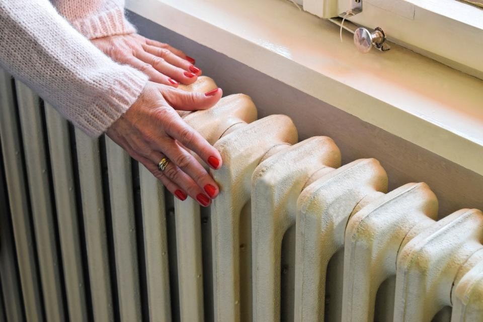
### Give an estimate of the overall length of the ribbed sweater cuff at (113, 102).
It measures roughly 0.11 metres.

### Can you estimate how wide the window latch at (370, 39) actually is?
0.03 metres

